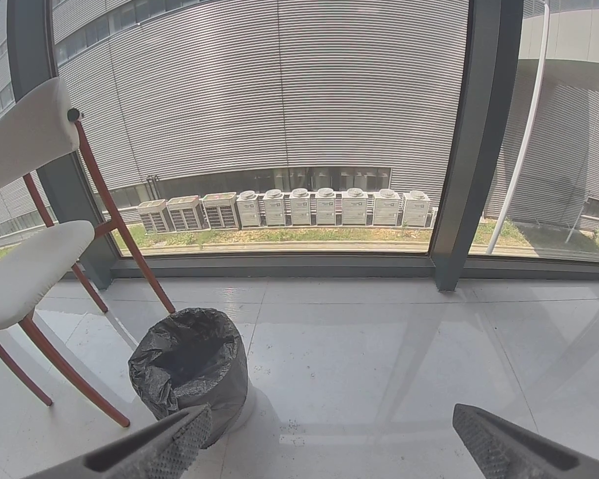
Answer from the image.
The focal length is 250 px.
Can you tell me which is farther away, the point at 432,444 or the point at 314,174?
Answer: point at 314,174
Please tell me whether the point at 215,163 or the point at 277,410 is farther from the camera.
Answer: point at 215,163
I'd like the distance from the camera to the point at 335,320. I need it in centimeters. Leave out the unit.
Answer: 73.9
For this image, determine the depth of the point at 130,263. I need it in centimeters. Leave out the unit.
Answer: 101.8
